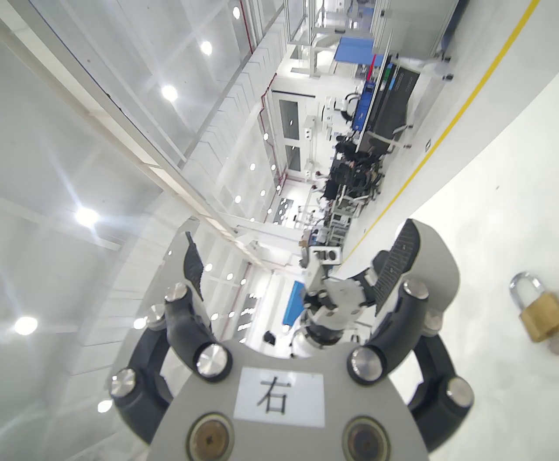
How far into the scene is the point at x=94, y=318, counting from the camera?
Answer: 3.302 metres
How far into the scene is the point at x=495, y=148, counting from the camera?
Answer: 0.345 metres
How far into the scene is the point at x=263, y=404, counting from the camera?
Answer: 0.062 metres
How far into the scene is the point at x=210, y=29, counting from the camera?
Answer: 4.431 metres
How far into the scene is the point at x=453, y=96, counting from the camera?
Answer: 2.018 metres
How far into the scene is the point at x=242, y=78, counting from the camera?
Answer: 5.143 metres
